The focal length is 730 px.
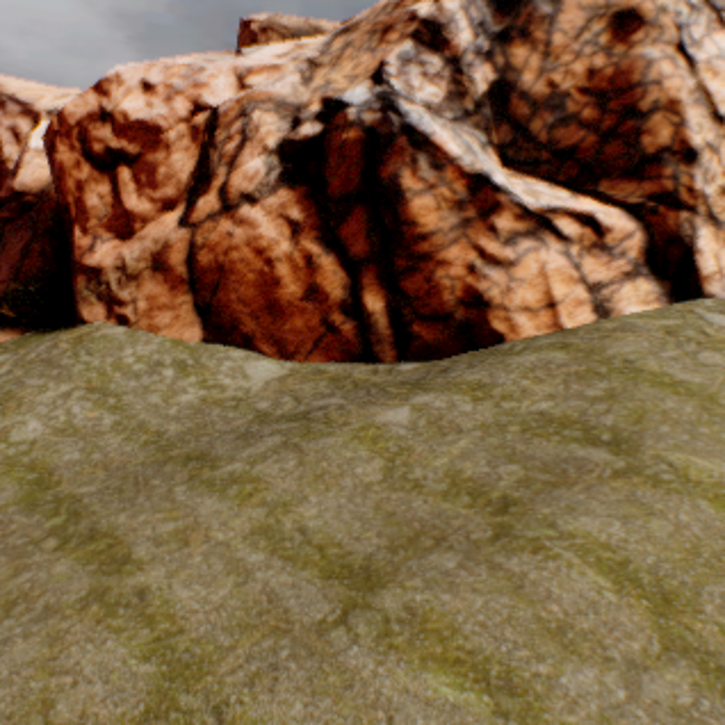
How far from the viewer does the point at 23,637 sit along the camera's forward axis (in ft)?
35.0

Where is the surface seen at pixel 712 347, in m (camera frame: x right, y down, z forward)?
(8.60, -0.44, 19.92)

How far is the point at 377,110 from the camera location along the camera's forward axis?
78.3ft

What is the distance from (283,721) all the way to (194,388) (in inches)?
604

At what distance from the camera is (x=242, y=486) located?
15102mm

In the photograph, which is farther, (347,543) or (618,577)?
(347,543)

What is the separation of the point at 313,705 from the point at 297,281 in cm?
1717

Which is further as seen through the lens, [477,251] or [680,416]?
[477,251]

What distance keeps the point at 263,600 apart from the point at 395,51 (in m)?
20.2

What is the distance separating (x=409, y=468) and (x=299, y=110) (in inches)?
626

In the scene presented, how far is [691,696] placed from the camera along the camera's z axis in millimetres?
9790

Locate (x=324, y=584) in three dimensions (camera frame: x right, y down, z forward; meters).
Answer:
(-0.68, 3.51, 11.80)

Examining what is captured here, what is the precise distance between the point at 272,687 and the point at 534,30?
75.7 feet

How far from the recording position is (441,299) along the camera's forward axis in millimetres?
23509

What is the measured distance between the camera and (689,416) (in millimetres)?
16518

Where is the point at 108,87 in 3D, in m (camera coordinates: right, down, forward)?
(-10.70, -11.55, 28.86)

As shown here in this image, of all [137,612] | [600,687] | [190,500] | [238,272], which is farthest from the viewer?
[238,272]

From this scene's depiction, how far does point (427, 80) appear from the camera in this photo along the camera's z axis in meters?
25.0

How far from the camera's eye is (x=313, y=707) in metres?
9.26

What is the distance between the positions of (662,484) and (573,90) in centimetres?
1534

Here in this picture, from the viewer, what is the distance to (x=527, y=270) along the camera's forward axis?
2310 centimetres

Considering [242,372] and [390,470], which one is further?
[242,372]

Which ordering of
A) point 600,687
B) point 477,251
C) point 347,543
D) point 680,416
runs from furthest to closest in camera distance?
point 477,251, point 680,416, point 347,543, point 600,687
